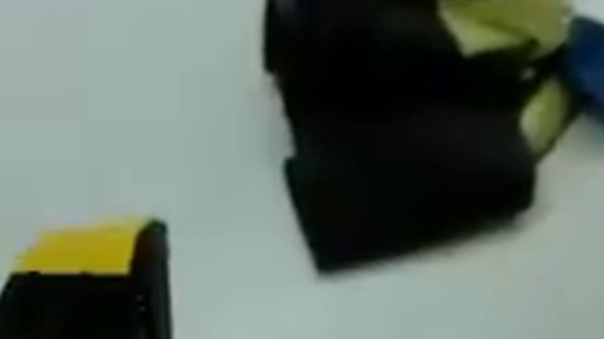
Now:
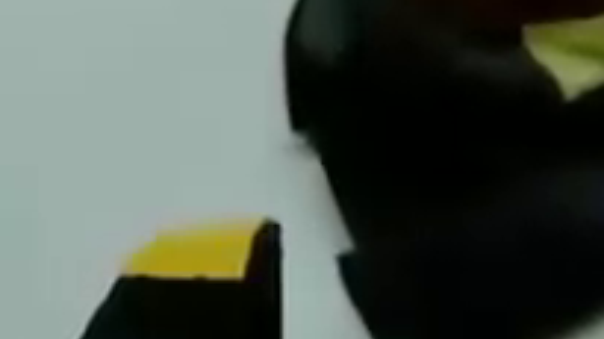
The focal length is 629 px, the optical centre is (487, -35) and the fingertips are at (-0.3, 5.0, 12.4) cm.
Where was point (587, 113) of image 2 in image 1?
[486, 72]
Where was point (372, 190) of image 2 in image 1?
[315, 115]
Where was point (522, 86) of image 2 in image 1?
[430, 41]
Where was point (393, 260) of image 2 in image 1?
[320, 164]
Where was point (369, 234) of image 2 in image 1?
[308, 145]
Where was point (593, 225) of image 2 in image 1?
[478, 157]
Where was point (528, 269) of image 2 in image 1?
[422, 183]
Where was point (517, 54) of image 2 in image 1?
[430, 18]
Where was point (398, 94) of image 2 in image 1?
[334, 39]
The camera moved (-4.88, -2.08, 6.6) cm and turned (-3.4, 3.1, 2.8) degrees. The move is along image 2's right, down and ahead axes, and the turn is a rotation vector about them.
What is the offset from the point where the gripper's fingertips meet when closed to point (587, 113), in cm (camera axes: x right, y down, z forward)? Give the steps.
Match in image 1: (486, 72)
Lens distortion: small
With the camera's turn undone = (486, 72) rotated by (3.4, -3.1, -2.8) degrees = (456, 35)
Parallax in x = 456 - 587 = -131 px
Pixels from centre = 456 - 487 = -31 px
Depth = (focal length * move right - pixels from centre * move ahead) / parallax = (629 * (-4.88) - (-31) * 6.6) / (-131) = (-3069.52 - (-204.6)) / (-131) = -2864.92 / (-131) = 21.9 cm
Right of the camera ~ 3.6 cm
Down from the camera ~ 5.3 cm
Offset = (right, down, depth) - fingertips = (3.6, 5.3, 21.9) - (-0.3, 5.0, 12.4) = (3.9, 0.3, 9.5) cm
Would the fingertips close on that exact spot? no
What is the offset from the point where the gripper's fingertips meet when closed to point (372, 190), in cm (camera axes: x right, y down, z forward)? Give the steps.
Match in image 1: (315, 115)
Lens distortion: large, but it mostly cancels out here
With the camera's turn undone = (315, 115) rotated by (3.4, -3.1, -2.8) degrees = (287, 87)
Parallax in y = 87 - 190 = -103 px
Pixels from centre = 87 - (-35) = 122 px
Depth = (focal length * move down - pixels from centre * move ahead) / parallax = (629 * (-2.08) - 122 * 6.6) / (-103) = (-1308.32 - 805.2) / (-103) = -2113.52 / (-103) = 20.5 cm
Right of the camera ~ -4.0 cm
Down from the camera ~ 7.8 cm
Offset = (right, down, depth) - fingertips = (-4.0, 7.8, 20.5) - (-0.3, 5.0, 12.4) = (-3.7, 2.8, 8.1) cm
Would the fingertips close on that exact spot? no
